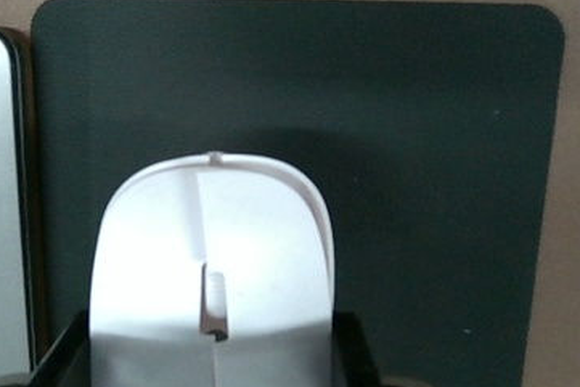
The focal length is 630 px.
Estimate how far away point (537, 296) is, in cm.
20.4
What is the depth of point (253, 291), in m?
0.143
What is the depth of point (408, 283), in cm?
20.4
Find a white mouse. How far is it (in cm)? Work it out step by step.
Pixel: (211, 302)
Edges: (90, 329), (330, 329)
Size in pixels = 330 − 90 = 240 px
True size ≈ 5.5 cm
Distance from the camera = focal length × true size ÷ size in pixels = 630 × 5.5 ÷ 240 = 14.4 cm
